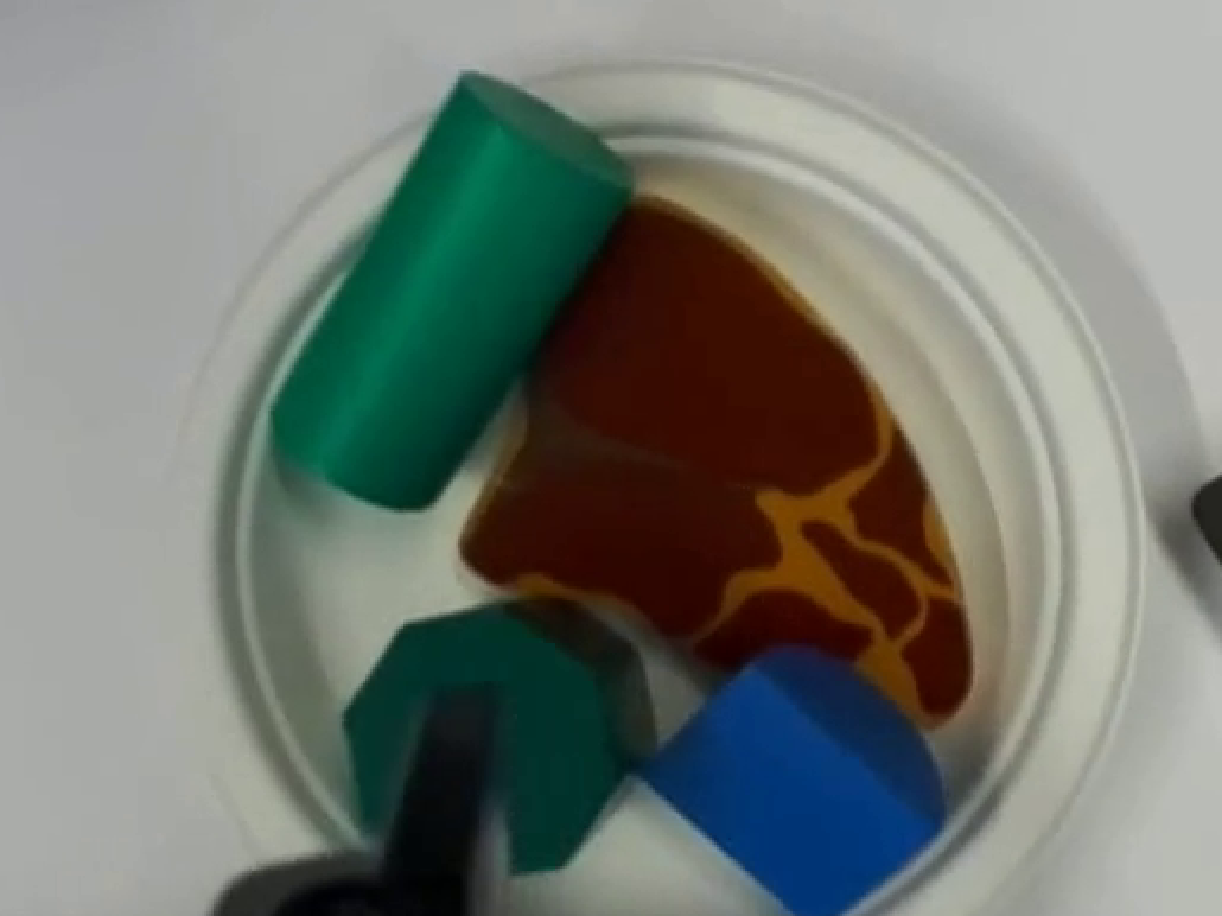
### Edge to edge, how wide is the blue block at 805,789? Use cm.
3.7 cm

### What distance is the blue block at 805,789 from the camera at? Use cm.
24.5 cm

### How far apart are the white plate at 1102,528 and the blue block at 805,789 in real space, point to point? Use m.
0.060 m

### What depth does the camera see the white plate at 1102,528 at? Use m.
0.259 m

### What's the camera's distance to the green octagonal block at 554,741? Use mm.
240 mm

